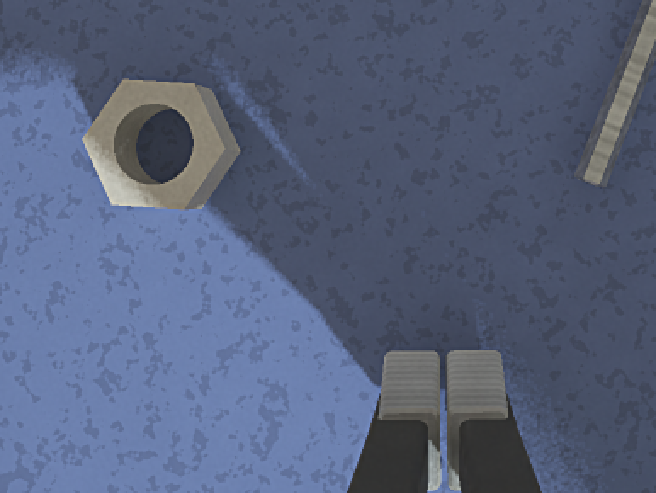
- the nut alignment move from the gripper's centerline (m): 0.05 to the left, 0.04 up
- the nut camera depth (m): 0.16
